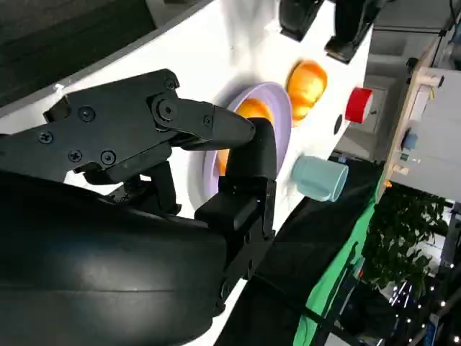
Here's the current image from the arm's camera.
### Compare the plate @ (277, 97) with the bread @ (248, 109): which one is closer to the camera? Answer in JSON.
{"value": "bread"}

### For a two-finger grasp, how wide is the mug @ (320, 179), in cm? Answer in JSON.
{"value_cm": 11.2}

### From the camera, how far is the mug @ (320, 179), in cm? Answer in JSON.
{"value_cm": 55.2}

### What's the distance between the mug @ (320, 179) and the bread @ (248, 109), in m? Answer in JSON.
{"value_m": 0.292}

